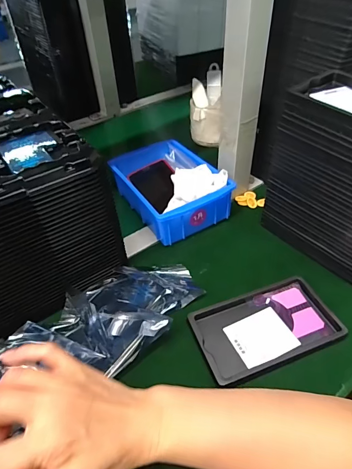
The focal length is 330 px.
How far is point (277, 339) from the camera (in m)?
0.379
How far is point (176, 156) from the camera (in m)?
0.522
